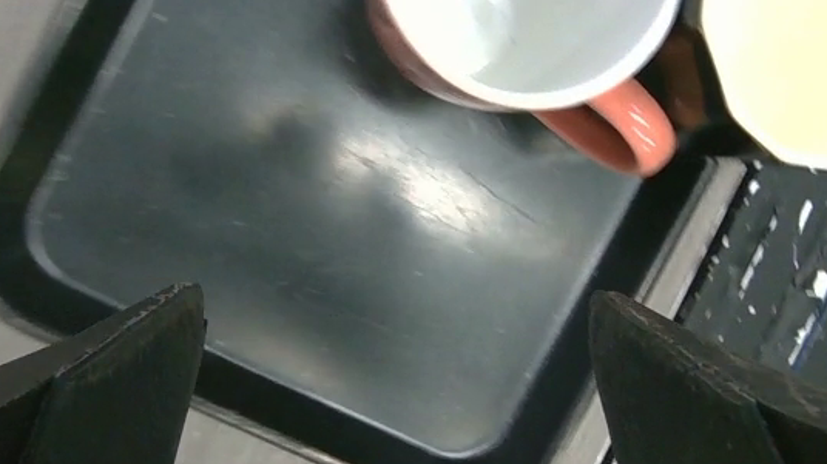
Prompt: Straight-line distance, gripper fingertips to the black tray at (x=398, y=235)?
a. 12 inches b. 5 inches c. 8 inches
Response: b.

